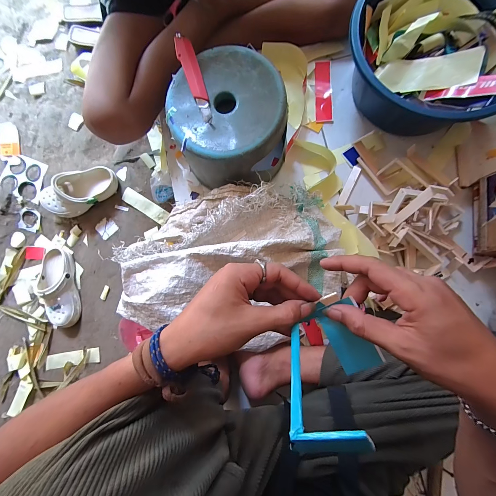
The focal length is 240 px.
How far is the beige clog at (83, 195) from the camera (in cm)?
71.3
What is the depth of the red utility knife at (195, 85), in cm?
44.5
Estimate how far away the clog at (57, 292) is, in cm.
73.0
